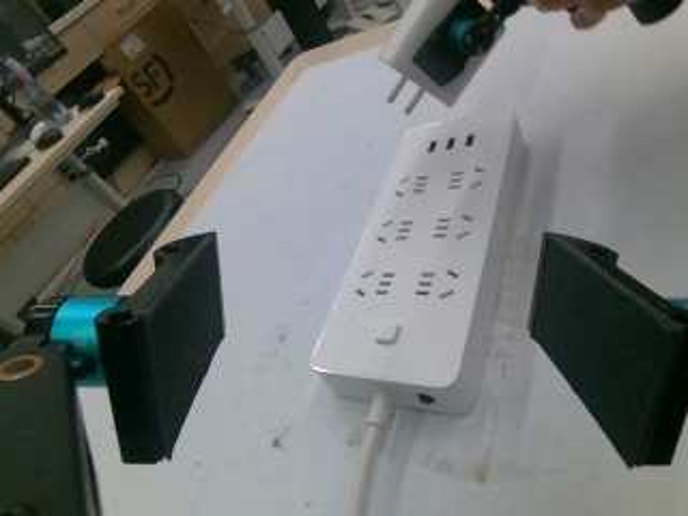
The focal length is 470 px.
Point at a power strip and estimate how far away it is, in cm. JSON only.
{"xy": [407, 332], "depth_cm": 24.5}
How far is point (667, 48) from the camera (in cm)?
33.9
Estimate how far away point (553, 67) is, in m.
0.39
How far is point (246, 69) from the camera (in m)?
3.00
